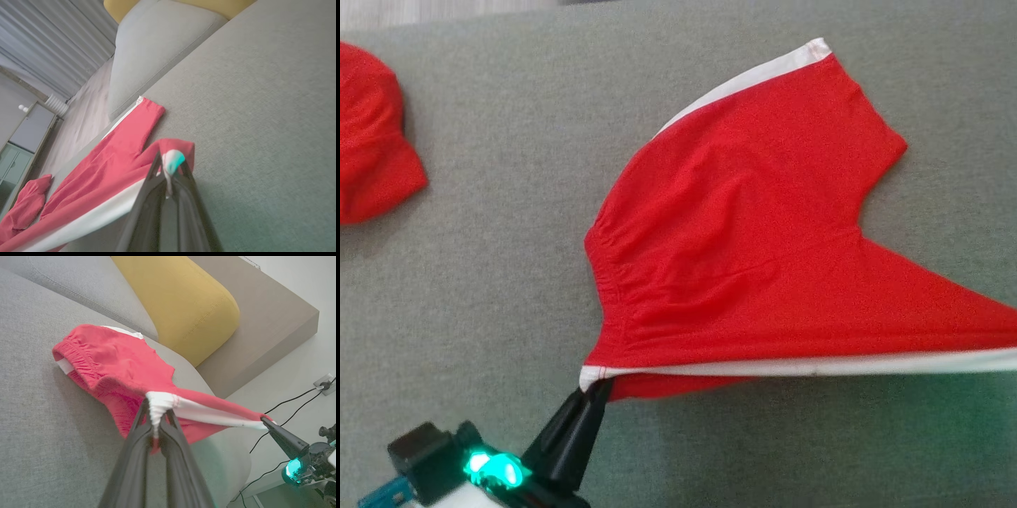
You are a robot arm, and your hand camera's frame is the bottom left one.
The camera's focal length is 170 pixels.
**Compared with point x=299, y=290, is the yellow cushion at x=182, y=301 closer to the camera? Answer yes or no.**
yes

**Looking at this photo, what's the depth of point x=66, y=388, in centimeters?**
18.5 cm

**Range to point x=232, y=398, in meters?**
1.165 m

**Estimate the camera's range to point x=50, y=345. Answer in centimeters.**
20.7 cm

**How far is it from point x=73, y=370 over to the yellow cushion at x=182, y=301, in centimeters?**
75.9 cm

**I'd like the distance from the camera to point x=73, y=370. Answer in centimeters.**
19.2 cm

